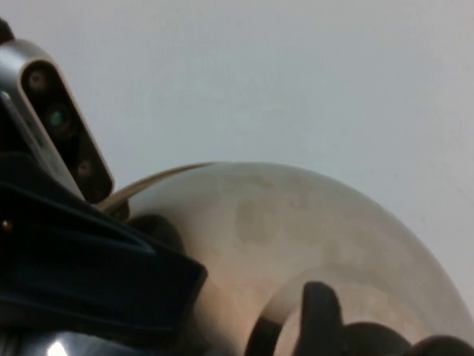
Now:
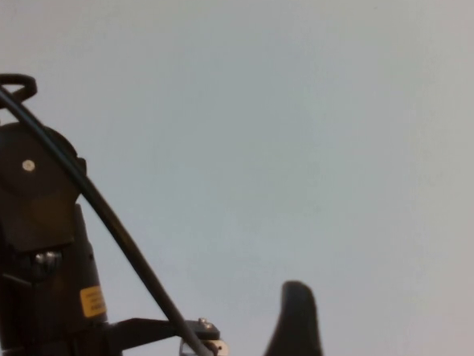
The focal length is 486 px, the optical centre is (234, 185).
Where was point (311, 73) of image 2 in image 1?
out of view
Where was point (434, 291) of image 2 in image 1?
[379, 75]
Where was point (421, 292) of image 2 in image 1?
[366, 80]
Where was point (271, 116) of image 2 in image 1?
out of view
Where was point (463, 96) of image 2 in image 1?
out of view
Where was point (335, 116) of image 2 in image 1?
out of view
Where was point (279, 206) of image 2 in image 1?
[195, 28]
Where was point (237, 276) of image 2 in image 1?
[168, 122]
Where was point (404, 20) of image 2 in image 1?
out of view
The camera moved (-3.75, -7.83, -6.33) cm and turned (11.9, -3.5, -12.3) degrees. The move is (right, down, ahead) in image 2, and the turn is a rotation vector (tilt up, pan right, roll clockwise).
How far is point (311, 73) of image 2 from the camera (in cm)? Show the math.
In image 1: out of view, so can't triangulate
Estimated depth ≈ 54.8 cm
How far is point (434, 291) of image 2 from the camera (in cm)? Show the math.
In image 1: (379, 75)
Lens distortion: small
Corrected for the turn = (379, 75) rotated by (-11.9, 3.5, 12.3) degrees = (418, 212)
Shift in y = 212 - 291 = -79 px
Pixels from centre = 212 - 185 = 27 px
Depth = (focal length · move down - pixels from centre · move ahead) / shift = (486 · (-7.83) - 27 · (-6.33)) / (-79) = (-3805.38 - (-170.91)) / (-79) = -3634.47 / (-79) = 46.0 cm
